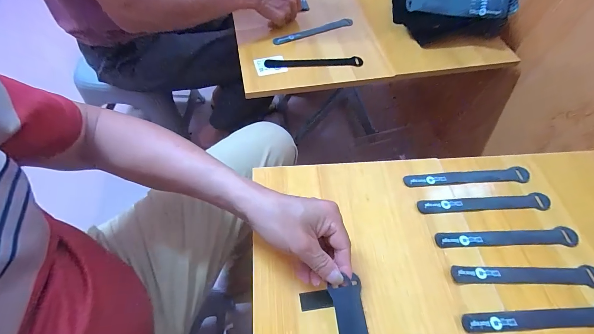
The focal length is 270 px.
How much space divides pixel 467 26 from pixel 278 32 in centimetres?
42.2

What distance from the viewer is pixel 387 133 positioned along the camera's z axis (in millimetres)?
867

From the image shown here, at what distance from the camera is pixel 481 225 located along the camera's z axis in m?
0.375

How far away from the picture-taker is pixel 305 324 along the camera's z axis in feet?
0.994

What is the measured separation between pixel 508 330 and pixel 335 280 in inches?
8.51

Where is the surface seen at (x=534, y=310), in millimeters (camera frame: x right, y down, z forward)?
(285, 173, 322)

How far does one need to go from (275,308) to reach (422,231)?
0.220 meters

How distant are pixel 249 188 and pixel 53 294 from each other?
0.618 feet

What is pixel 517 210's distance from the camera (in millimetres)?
391

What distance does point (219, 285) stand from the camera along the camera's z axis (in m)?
0.698

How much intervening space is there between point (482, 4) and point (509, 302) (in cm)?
57.3

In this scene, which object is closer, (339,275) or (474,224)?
(339,275)

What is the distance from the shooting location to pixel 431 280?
33.2 cm

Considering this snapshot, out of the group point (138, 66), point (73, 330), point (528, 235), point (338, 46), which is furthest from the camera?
point (138, 66)

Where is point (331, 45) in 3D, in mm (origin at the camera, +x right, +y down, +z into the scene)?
(74, -262, 576)

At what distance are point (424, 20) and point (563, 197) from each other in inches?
17.27

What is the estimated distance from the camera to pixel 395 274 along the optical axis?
331mm

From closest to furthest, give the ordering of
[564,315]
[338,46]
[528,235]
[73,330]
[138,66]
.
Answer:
[73,330]
[564,315]
[528,235]
[338,46]
[138,66]

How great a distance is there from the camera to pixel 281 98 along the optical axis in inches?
43.30

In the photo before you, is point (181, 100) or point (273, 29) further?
point (181, 100)

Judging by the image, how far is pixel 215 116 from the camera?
1195mm

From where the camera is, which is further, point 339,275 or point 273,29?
point 273,29

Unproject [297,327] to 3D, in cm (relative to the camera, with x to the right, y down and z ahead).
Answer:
(0.1, 18.1, 30.1)
